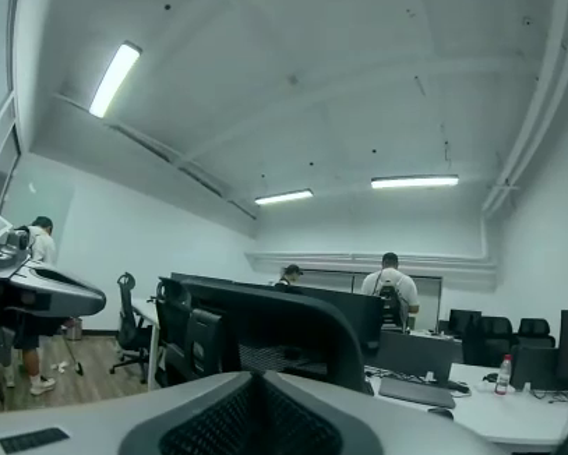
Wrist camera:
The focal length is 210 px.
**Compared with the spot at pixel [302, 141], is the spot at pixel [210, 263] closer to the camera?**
no

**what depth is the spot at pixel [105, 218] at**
2.84 meters

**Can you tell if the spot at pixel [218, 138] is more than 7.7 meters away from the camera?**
no

